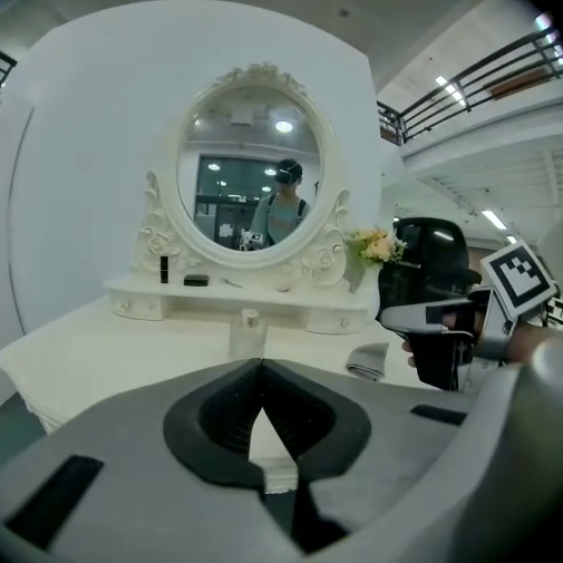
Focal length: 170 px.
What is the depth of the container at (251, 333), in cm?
28.3
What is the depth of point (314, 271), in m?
0.489
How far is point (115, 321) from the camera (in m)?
0.333
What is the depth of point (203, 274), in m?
0.466
